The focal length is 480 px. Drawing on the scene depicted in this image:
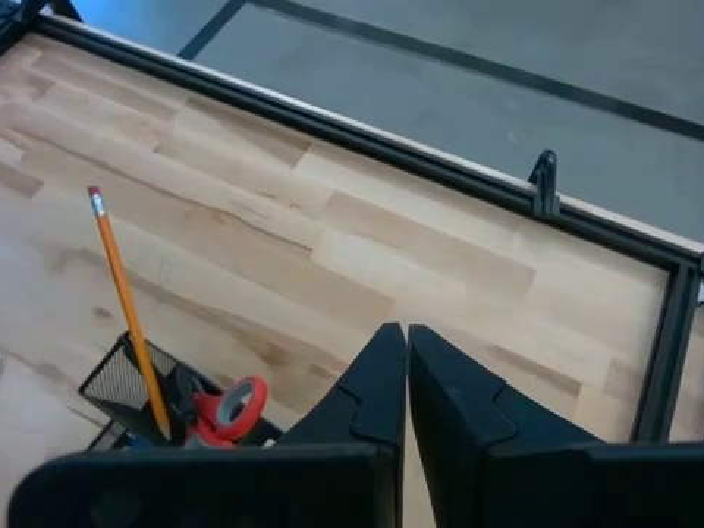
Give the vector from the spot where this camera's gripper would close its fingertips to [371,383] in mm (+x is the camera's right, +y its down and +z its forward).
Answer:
(-11, 1, -33)

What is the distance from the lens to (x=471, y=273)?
46.7 centimetres

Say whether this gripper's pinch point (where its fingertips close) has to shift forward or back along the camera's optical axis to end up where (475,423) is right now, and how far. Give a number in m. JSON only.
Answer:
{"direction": "back", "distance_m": 0.044}

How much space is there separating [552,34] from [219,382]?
209.8 centimetres

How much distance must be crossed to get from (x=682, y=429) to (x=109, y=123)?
2.222 ft

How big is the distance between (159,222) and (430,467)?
1.601ft

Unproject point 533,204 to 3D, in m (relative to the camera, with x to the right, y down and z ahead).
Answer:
(0.183, -0.060, 0.476)

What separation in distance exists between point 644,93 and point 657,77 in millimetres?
115

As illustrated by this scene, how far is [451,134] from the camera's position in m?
1.743

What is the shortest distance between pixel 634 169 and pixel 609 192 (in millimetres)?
150

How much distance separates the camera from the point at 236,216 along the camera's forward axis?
0.514 m

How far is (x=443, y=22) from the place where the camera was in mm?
2027

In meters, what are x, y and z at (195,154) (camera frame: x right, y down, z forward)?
(-0.178, -0.125, 0.554)

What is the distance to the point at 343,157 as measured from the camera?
0.539 meters

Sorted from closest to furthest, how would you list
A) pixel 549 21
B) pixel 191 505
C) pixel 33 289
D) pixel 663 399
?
pixel 191 505, pixel 663 399, pixel 33 289, pixel 549 21

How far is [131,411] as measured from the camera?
0.344 meters

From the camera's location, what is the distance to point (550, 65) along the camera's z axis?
1885 mm

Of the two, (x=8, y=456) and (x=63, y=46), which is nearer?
(x=8, y=456)

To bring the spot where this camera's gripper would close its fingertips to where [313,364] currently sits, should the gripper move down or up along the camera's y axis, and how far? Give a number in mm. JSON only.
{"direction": "down", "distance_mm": 73}

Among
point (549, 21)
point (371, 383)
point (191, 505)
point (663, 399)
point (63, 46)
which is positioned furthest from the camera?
point (549, 21)

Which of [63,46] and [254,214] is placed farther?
[63,46]

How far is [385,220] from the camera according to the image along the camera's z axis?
1.639ft

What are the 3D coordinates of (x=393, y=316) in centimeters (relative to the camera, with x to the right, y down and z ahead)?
(4.0, 4.9, 45.3)

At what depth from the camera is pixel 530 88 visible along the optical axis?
72.15 inches

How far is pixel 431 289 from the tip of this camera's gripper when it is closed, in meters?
0.360

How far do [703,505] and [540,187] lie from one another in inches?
18.93

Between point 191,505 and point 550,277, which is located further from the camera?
point 550,277
